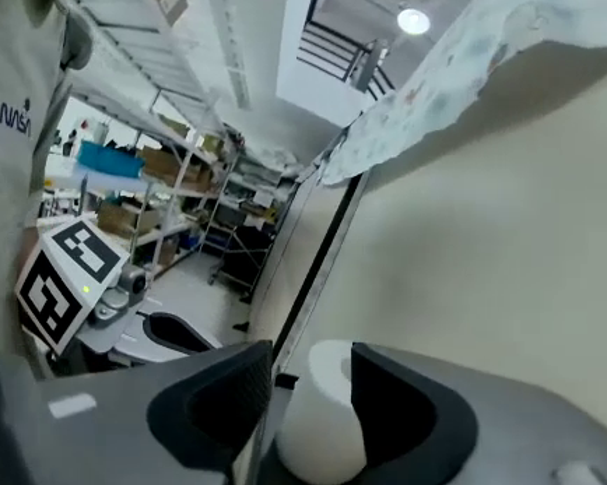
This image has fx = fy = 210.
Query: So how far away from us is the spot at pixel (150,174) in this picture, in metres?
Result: 1.62 metres
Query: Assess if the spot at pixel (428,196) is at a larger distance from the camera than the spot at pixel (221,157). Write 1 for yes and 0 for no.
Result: 0
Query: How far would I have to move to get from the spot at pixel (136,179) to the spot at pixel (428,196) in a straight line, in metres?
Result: 1.80 metres
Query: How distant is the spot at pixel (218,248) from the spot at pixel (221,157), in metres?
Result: 1.56 metres
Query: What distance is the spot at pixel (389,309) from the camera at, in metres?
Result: 0.26 metres
